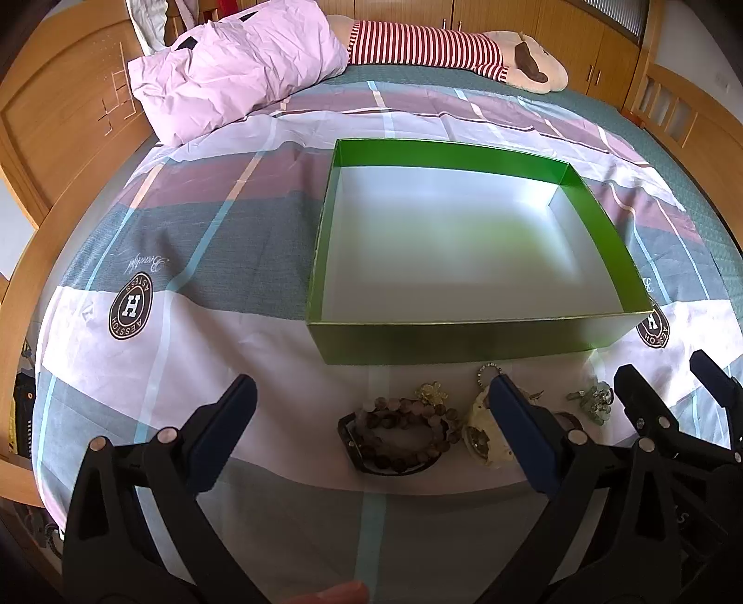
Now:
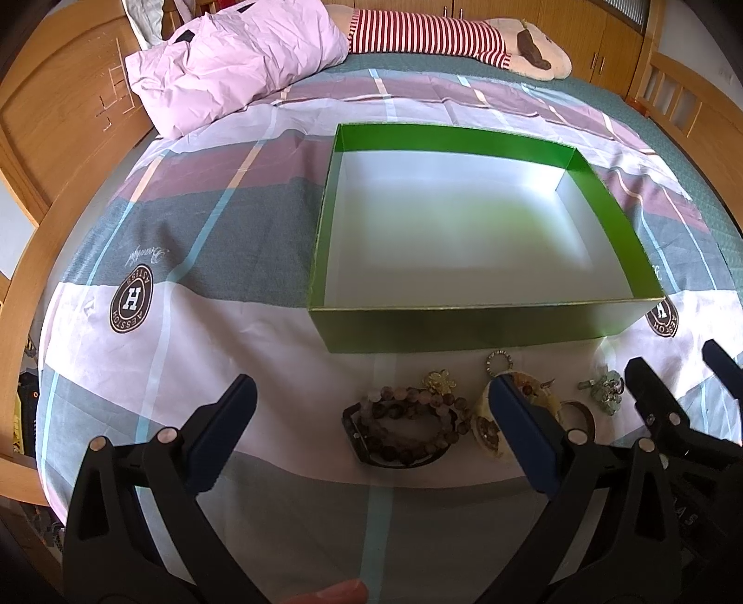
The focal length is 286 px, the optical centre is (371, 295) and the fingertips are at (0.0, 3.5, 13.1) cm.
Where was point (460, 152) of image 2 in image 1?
[456, 168]
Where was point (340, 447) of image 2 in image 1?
[335, 455]
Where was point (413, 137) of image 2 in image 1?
[410, 153]
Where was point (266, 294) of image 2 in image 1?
[264, 306]
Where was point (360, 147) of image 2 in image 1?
[358, 162]
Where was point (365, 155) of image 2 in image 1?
[362, 170]
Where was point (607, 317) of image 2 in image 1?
[597, 330]
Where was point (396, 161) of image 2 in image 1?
[393, 176]
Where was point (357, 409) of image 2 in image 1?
[352, 418]
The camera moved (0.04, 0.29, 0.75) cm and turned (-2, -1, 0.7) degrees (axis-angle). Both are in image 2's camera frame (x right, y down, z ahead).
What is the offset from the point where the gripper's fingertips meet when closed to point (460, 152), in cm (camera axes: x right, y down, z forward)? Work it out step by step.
In image 1: (456, 168)
Lens distortion: too large to triangulate
Estimated depth ≈ 26.9 cm
Right of the camera ≈ 9.6 cm
Down from the camera ≈ -15.3 cm
From the fingertips = (right, down, depth) - fingertips = (9.6, -15.3, 26.9) - (0.0, 3.5, 13.1) = (9.6, -18.8, 13.8) cm
Between the fingers? no
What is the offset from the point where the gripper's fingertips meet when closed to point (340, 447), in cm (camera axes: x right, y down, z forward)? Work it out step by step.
In image 1: (335, 455)
Lens distortion: too large to triangulate
Estimated depth ≈ 17.4 cm
Right of the camera ≈ -2.1 cm
Down from the camera ≈ 10.4 cm
From the fingertips = (right, down, depth) - fingertips = (-2.1, 10.4, 17.4) - (0.0, 3.5, 13.1) = (-2.1, 6.9, 4.3) cm
Between the fingers? no
